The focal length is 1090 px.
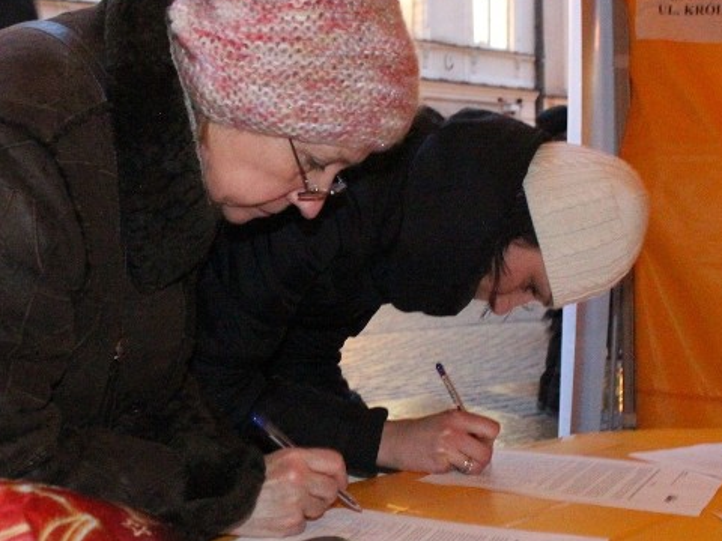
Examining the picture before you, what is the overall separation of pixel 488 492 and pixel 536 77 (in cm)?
1466

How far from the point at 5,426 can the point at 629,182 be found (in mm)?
1167

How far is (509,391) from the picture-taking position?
6.12 metres

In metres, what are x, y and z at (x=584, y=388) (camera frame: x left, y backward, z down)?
(-0.61, -3.01, 0.32)

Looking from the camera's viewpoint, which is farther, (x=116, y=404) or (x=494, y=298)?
(x=494, y=298)

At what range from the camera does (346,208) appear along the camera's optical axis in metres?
1.68

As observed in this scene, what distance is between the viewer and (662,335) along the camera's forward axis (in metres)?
3.07

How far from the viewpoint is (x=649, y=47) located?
9.81ft

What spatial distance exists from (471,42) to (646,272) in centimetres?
1242

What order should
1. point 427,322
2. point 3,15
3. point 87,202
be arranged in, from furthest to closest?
point 427,322, point 3,15, point 87,202

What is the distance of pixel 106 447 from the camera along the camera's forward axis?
111cm

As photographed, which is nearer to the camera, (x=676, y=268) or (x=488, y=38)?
(x=676, y=268)

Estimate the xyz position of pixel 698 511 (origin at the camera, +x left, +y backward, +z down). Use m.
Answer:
(-0.46, -1.51, 0.33)

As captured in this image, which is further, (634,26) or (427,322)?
(427,322)

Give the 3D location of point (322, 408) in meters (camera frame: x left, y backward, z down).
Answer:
(0.06, -1.82, 0.23)

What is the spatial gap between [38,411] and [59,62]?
338mm

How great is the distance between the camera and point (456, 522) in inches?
56.8

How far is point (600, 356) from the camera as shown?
3.03 meters

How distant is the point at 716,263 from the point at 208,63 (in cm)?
217

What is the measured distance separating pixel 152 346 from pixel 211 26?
37cm

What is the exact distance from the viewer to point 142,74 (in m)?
1.12

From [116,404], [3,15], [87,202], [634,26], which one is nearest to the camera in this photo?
[87,202]

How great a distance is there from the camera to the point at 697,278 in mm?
2996
